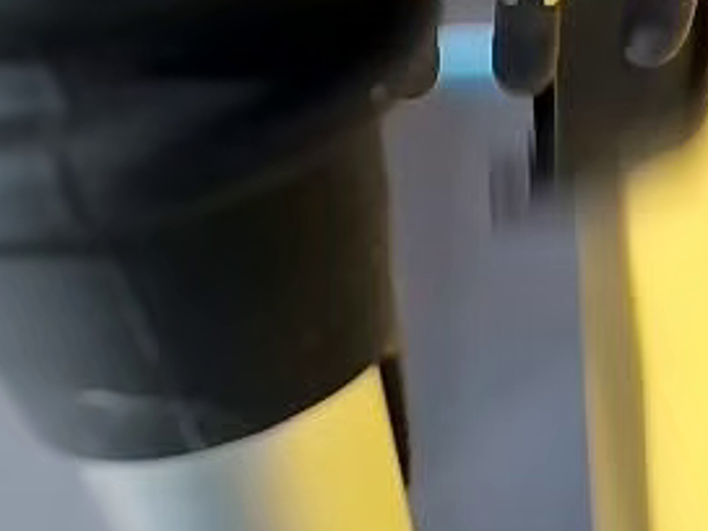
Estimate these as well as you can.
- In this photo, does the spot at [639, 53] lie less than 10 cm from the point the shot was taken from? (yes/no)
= no
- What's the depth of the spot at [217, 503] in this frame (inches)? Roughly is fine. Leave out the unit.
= 3
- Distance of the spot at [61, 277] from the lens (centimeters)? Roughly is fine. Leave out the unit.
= 7
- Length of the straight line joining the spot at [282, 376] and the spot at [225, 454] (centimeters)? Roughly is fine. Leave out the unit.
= 1
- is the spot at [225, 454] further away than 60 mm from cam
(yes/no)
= yes
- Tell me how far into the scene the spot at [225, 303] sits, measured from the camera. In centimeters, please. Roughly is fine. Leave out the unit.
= 7
